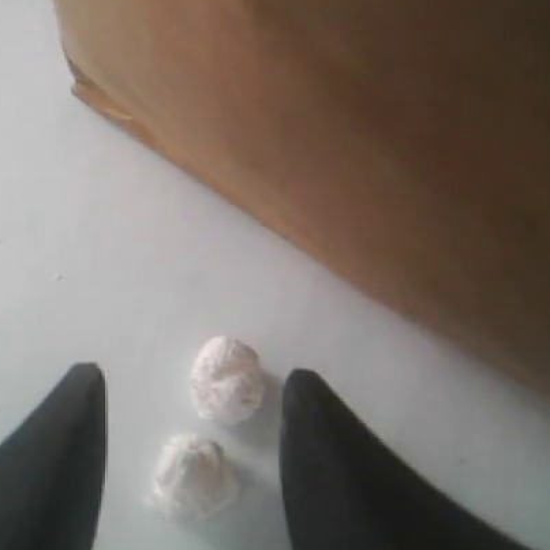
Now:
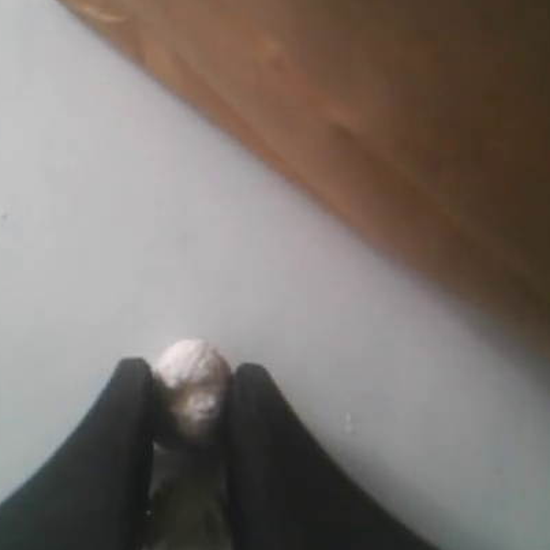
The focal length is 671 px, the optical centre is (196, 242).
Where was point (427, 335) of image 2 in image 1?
[390, 353]
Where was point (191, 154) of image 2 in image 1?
[198, 226]
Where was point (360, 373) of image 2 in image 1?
[340, 387]
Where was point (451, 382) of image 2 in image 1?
[410, 389]
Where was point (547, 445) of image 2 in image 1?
[489, 433]
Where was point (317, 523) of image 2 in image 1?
on the gripper
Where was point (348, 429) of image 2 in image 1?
hidden
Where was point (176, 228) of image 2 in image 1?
[190, 284]
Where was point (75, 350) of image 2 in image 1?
[120, 384]
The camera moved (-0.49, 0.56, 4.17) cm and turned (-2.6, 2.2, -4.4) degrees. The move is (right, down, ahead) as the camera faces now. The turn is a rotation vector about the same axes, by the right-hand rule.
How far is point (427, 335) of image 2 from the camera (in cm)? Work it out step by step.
In image 1: (390, 353)
Lens distortion: small
Without the rotation = (390, 353) rotated by (2.6, -2.2, 4.4) degrees = (353, 334)
Disparity in x = 353 − 427 = -74 px
Pixels from centre = 353 − 196 = 157 px
Depth = (focal length × move right − pixels from centre × move ahead) / disparity = (671 × (-0.49) − 157 × 4.17) / (-74) = (-328.79 − 654.69) / (-74) = -983.48 / (-74) = 13.3 cm
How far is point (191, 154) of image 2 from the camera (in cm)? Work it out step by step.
In image 1: (198, 226)
Lens distortion: small
Without the rotation = (198, 226) rotated by (2.6, -2.2, 4.4) degrees = (175, 195)
Disparity in y = 195 − 154 = 41 px
Pixels from centre = 195 − 242 = -47 px
Depth = (focal length × move down − pixels from centre × move ahead) / disparity = (671 × 0.56 − (-47) × 4.17) / 41 = (375.76 − (-195.99)) / 41 = 571.75 / 41 = 13.9 cm
